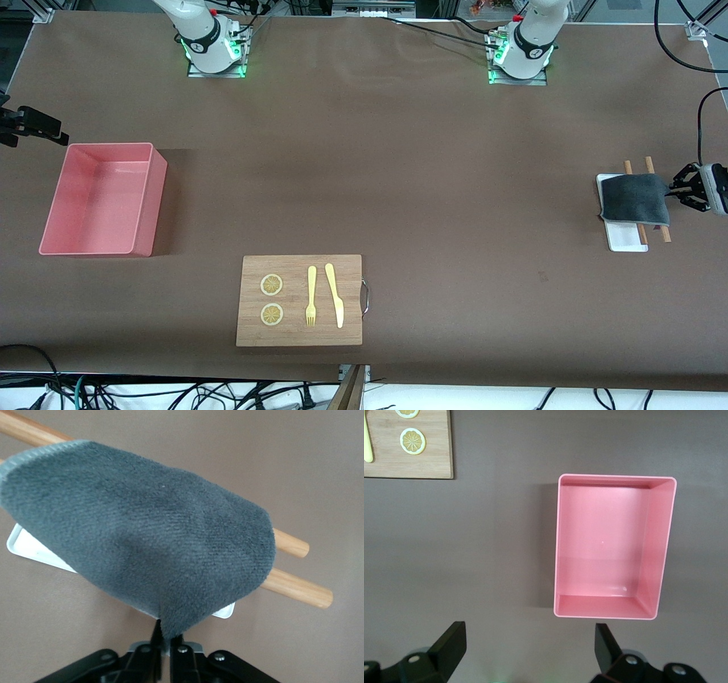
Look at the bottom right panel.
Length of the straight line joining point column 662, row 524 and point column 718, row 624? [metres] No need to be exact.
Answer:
The distance is about 0.37 metres.
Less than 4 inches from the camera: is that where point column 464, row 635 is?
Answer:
no
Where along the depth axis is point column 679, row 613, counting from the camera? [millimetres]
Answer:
It's roughly 610 millimetres from the lens.
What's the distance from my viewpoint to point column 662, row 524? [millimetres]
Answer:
Approximately 487 millimetres.
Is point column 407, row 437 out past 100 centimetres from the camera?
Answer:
no
